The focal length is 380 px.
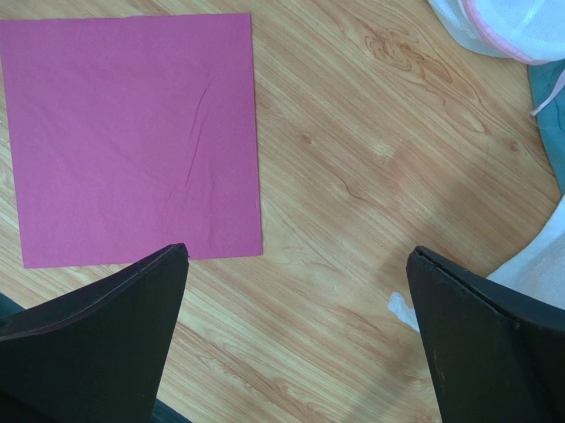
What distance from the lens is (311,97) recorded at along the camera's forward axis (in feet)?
1.04

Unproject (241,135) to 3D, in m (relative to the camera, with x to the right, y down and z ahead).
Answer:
(-0.034, -0.064, 0.318)

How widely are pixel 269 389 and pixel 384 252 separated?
0.522ft

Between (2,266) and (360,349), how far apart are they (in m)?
0.32

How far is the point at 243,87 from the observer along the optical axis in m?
0.32

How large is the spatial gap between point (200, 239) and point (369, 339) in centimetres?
17.3

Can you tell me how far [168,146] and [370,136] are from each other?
170 millimetres

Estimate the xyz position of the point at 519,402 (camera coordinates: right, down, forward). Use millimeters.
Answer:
(47, 38, 72)

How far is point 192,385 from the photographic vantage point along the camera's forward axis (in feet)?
1.11

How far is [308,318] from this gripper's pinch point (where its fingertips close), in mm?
201

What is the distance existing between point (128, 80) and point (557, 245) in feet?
1.22

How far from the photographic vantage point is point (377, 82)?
1.041ft

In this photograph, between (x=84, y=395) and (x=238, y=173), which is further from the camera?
(x=238, y=173)

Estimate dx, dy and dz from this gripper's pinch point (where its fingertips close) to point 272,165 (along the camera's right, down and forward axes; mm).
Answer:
(-13, -56, 172)

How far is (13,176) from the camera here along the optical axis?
1.047 feet

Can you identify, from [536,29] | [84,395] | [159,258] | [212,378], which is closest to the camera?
[84,395]

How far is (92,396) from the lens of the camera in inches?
3.34

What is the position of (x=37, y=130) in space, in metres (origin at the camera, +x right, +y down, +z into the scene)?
(-0.200, -0.066, 0.315)

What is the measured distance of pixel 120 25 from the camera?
0.31m

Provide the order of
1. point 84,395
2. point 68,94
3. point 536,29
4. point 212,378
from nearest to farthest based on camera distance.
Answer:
point 84,395, point 536,29, point 68,94, point 212,378

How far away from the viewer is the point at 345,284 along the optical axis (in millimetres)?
332

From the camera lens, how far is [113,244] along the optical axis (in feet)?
1.06

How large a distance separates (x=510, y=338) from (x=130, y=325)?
0.301 feet

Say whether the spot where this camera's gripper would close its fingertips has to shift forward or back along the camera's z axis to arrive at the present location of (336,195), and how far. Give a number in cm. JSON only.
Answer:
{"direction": "forward", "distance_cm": 17.5}

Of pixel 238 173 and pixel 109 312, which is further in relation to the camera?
pixel 238 173

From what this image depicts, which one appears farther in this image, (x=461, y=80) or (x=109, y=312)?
(x=461, y=80)

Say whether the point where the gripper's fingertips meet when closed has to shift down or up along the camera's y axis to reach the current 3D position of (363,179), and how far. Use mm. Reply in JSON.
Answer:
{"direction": "up", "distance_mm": 44}
